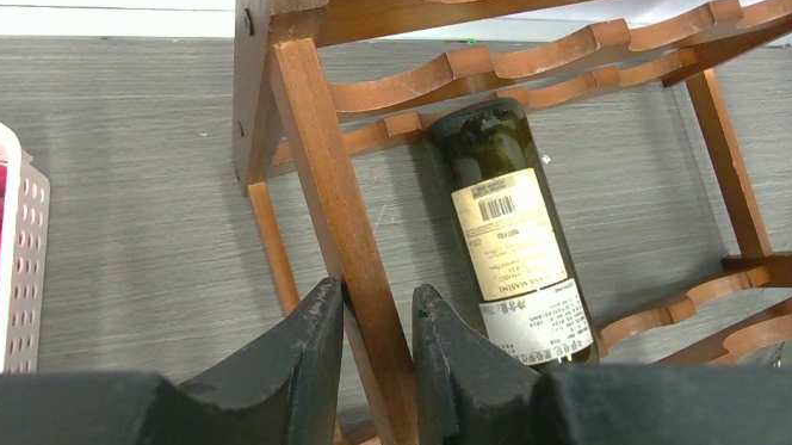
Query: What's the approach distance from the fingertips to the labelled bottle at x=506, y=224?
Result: 13.7 centimetres along the approach axis.
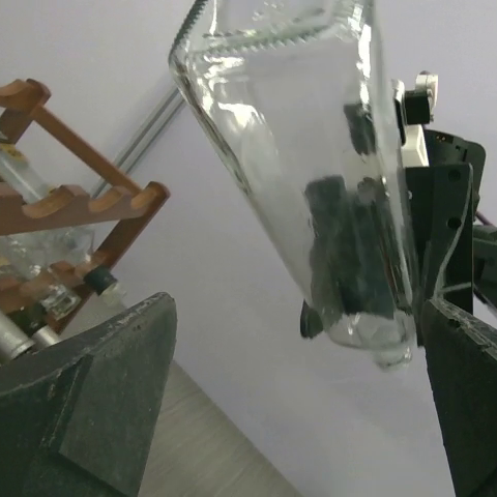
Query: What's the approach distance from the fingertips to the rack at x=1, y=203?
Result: 12.9 centimetres along the approach axis.
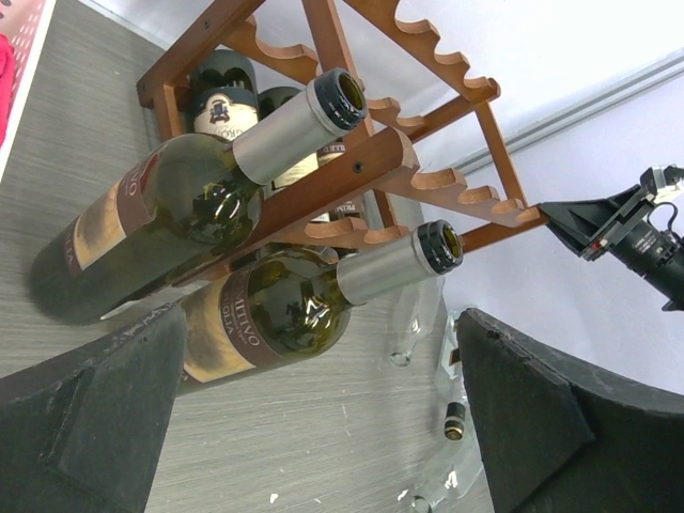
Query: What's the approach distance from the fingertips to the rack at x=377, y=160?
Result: 15.8 centimetres along the approach axis.
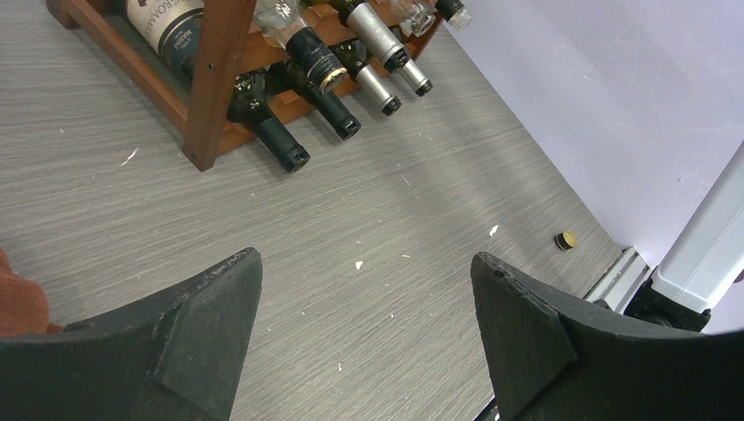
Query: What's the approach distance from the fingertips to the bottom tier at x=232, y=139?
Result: 22.1 centimetres along the approach axis.
